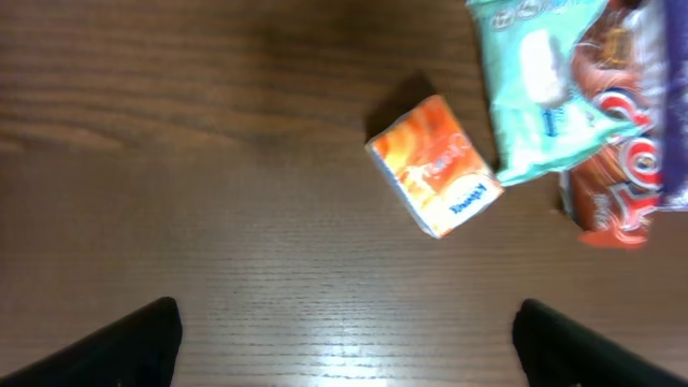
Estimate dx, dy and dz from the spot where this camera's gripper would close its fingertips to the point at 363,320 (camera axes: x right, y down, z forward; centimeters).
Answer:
(1.2, 5.4, 14.7)

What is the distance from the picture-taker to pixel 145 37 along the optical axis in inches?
8.55

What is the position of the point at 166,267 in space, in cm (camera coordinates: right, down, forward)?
(-12.0, 4.8, 22.9)

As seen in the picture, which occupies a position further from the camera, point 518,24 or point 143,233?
point 143,233

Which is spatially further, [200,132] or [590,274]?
[590,274]

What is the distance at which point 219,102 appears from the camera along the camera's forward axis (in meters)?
0.22

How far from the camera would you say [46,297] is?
0.738 ft

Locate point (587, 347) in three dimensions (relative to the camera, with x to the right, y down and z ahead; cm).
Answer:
(4.7, 3.0, 6.7)

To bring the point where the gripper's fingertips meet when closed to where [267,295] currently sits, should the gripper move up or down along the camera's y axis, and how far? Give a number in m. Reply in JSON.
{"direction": "down", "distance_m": 0.034}

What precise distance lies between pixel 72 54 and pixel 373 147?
196mm

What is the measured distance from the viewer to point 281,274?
23.5 centimetres

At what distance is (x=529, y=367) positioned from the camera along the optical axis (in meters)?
0.09

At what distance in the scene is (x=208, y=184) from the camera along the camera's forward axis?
0.745ft

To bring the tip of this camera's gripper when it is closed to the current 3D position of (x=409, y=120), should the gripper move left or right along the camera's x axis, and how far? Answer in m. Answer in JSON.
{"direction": "right", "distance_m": 0.037}

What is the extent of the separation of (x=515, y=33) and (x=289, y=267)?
0.20m

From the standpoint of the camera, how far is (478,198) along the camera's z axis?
211 millimetres

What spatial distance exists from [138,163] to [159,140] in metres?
0.02

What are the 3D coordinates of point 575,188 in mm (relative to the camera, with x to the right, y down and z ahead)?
(152, -4, 231)

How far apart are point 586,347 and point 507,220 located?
0.621ft

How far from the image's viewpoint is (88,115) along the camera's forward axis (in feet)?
0.71

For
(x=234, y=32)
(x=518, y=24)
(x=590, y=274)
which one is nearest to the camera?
(x=518, y=24)

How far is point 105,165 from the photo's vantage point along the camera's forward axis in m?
0.22

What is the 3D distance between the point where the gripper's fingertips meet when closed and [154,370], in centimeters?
4.8

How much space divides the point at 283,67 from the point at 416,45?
89 mm

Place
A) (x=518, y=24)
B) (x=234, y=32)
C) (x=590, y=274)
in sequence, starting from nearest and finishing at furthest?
(x=518, y=24), (x=234, y=32), (x=590, y=274)

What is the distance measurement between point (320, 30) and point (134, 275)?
20.1 cm

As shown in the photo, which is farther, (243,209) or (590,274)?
(590,274)
